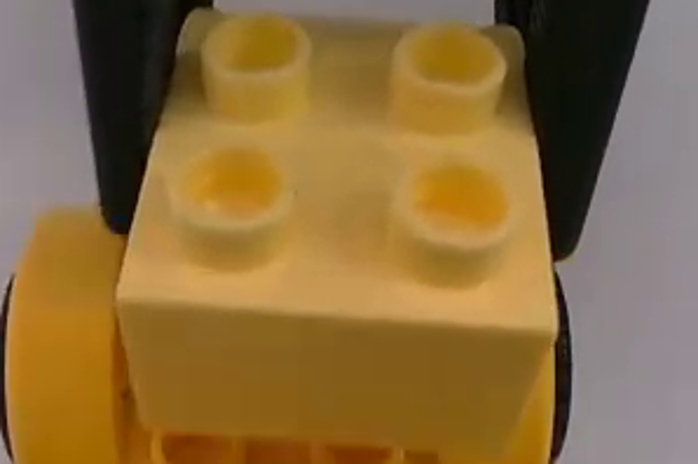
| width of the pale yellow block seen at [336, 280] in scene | 0.032 m. |
